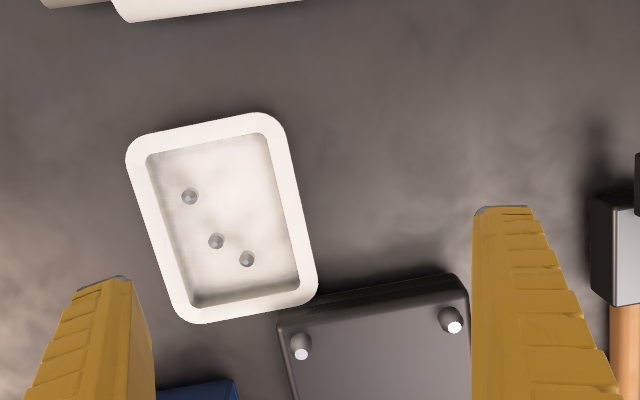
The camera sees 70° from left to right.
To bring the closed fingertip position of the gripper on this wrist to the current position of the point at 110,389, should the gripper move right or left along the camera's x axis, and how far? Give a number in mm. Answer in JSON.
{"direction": "left", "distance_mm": 41}

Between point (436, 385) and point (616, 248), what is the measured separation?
181mm

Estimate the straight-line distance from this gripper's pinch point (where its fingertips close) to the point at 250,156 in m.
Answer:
0.209

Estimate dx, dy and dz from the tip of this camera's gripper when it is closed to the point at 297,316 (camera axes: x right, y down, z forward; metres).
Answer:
(-0.014, 0.067, 0.201)

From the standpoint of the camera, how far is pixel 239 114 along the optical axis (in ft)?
1.158

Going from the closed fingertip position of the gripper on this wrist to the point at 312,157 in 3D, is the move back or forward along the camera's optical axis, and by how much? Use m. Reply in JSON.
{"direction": "forward", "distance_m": 0.197}

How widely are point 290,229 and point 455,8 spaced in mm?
208

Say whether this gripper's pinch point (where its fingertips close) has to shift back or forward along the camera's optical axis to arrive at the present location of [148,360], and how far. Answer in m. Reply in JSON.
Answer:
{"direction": "back", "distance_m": 0.025}

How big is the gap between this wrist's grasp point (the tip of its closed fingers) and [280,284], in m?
0.230

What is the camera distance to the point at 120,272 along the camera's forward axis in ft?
1.278

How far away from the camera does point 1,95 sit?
34.5 centimetres

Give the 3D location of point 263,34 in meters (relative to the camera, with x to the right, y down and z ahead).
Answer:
(-0.042, -0.123, 0.336)

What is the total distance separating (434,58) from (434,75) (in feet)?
0.041

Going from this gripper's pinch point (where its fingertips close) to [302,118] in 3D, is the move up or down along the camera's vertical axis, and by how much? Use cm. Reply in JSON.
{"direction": "up", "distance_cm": 9.1}

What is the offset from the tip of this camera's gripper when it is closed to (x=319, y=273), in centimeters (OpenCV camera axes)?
(0.4, 3.6, 22.7)

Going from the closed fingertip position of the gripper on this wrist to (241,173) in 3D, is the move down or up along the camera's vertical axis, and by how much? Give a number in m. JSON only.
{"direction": "up", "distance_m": 0.049}

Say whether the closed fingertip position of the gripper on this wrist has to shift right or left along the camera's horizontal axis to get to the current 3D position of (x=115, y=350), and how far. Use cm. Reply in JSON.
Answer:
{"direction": "left", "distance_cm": 4.7}

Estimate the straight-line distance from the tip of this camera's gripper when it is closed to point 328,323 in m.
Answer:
0.209

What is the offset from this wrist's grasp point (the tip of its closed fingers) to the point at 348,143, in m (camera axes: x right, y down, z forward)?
(0.027, -0.073, 0.194)

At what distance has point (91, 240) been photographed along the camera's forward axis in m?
0.381
